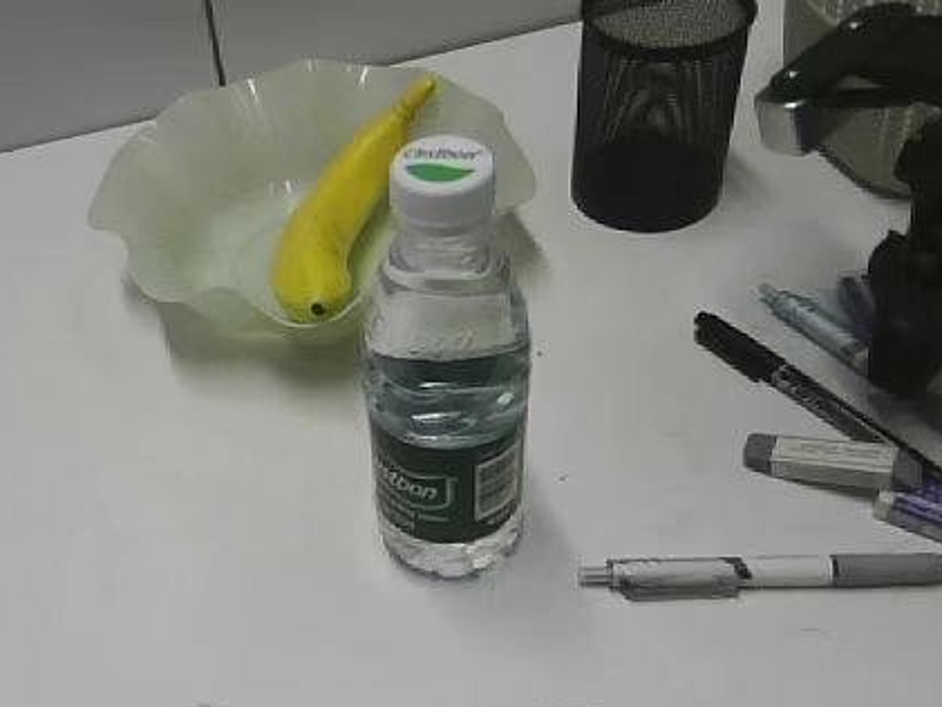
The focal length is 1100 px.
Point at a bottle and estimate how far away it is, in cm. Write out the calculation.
Location: (448, 406)
Endpoints: (363, 356), (529, 356)
Apparent span = 529 - 363 = 166 px
Real span ≈ 5.5 cm
Depth = focal length * real span / apparent span = 1100 * 5.5 / 166 = 36.4 cm
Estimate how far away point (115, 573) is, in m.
0.450
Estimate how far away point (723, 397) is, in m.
0.485
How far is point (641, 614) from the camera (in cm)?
41.4
